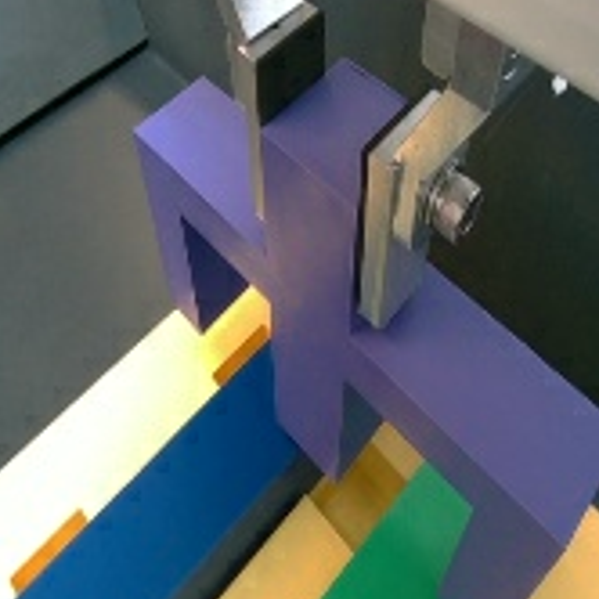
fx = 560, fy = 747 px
Prompt: What's the camera's distance to the surface at column 1, row 193? Answer in a sentence.
Response: That's 40.2 centimeters.

Prompt: Check which of the surface at column 30, row 297 and the surface at column 254, row 380 is farther from the camera. Answer in a sentence.
Response: The surface at column 30, row 297, it's more distant.

Prompt: Please compare the surface at column 463, row 189 and the surface at column 286, row 59 and say which is nearer to the camera. Tell me briefly.
Response: Closer: the surface at column 463, row 189

Prompt: Is the distance from the camera to the surface at column 420, row 142 smaller than the distance from the camera to the surface at column 102, row 297?
Response: yes

Prompt: Let me check the distance from the surface at column 102, row 297 to the surface at column 254, row 380. Answer in a sentence.
Response: My estimate is 16.8 centimeters.

Prompt: How far does the surface at column 1, row 193 sit from the surface at column 420, row 142? Tell me briefly.
Response: Approximately 37.3 centimeters.

